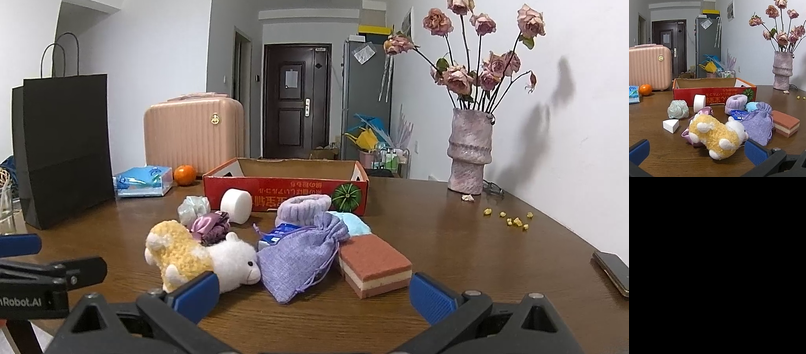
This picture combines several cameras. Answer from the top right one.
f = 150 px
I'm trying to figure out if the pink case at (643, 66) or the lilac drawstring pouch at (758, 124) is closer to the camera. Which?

The lilac drawstring pouch, it seems.

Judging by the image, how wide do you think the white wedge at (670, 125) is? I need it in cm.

I'd estimate 4.2 cm.

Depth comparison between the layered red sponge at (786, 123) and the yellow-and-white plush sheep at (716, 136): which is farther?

The farther one is the layered red sponge.

